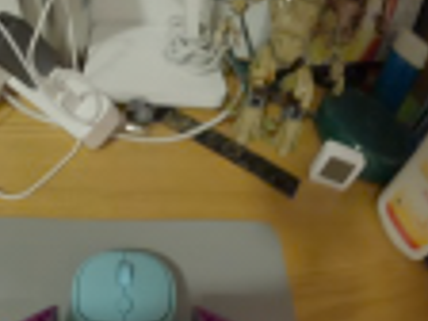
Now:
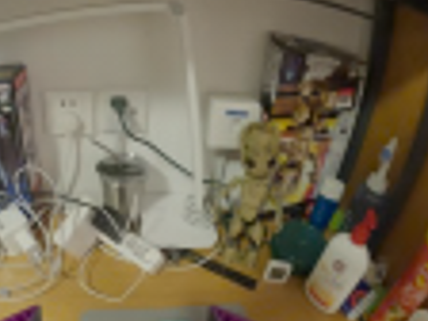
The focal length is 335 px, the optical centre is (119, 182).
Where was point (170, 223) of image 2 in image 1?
[138, 60]
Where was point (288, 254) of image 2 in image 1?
[352, 140]
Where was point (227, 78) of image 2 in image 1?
out of view
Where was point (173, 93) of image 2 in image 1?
out of view
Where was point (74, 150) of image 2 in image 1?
out of view
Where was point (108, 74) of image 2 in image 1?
out of view
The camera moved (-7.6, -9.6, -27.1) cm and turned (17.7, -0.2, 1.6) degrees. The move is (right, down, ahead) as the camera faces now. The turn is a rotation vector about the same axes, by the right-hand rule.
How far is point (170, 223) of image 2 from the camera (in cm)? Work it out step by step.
Same point in image 1: (138, 60)
Lens distortion: too large to triangulate
Depth by eye ≈ 62.1 cm
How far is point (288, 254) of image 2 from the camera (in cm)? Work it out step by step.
Same point in image 1: (352, 140)
Lens distortion: too large to triangulate
Depth by eye ≈ 53.3 cm
